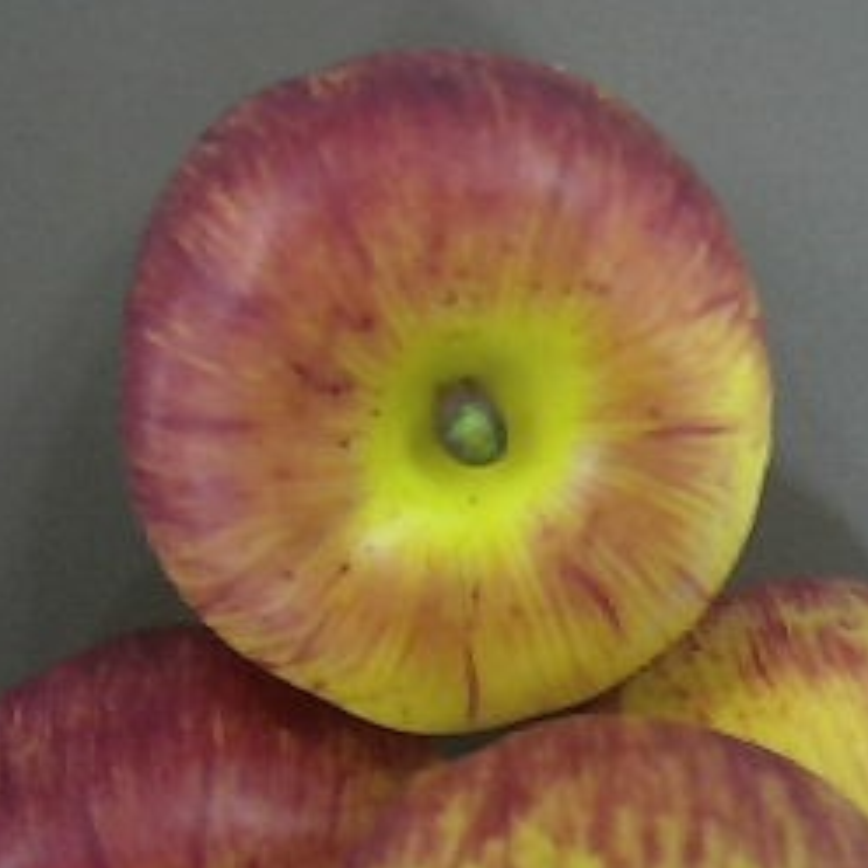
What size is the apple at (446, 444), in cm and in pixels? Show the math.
Actual size ~ 6.7 cm
Edge pixels: (446, 50), (446, 733)
Size in pixels = 733 - 50 = 683 px
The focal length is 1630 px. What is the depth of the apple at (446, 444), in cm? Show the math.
Distance = focal length * actual size / size in pixels = 1630 * 6.7 / 683 = 16.0 cm
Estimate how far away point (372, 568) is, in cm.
15.5
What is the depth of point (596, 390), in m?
0.156
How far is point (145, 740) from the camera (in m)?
0.170
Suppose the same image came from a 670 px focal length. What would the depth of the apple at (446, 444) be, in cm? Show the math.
Distance = focal length * actual size / size in pixels = 670 * 6.7 / 683 = 6.6 cm
